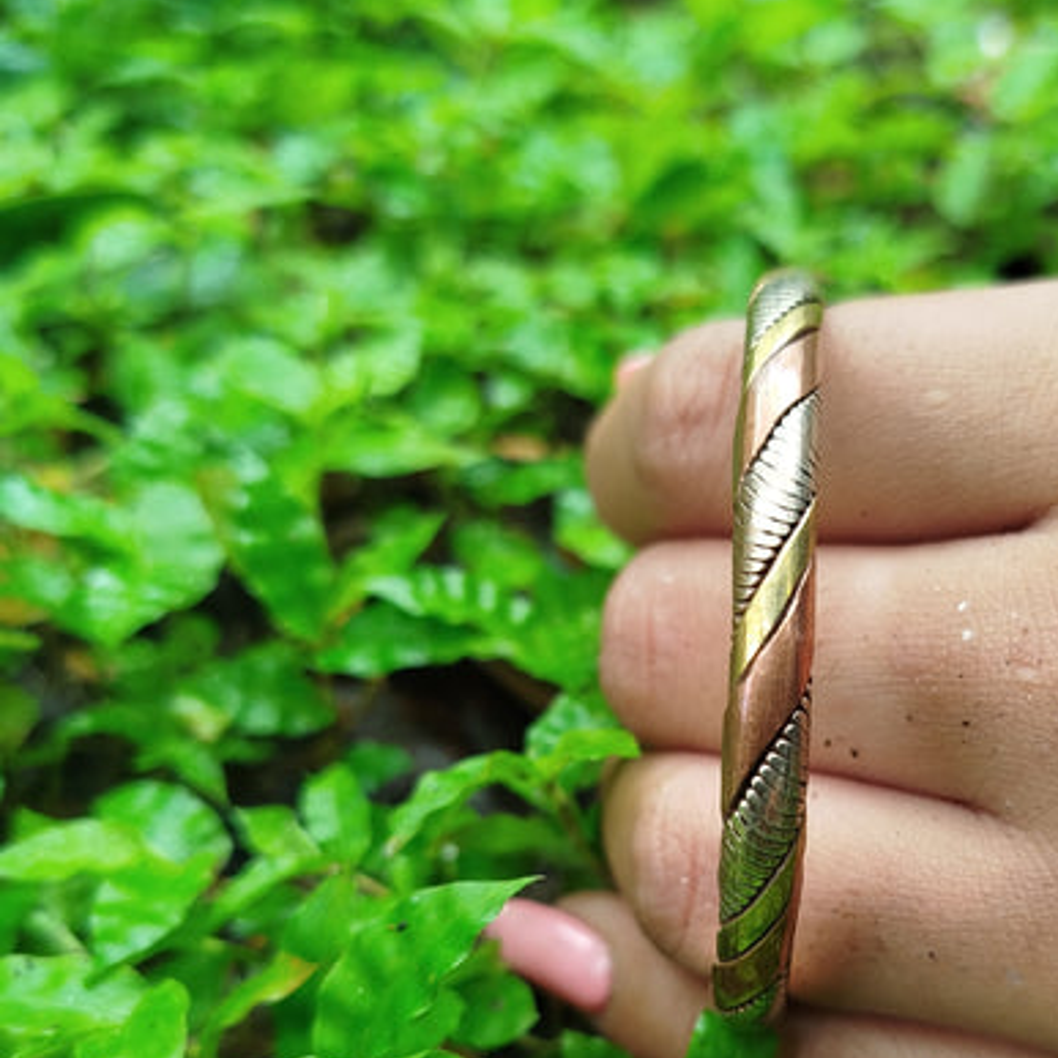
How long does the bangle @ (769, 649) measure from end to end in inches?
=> 2.6
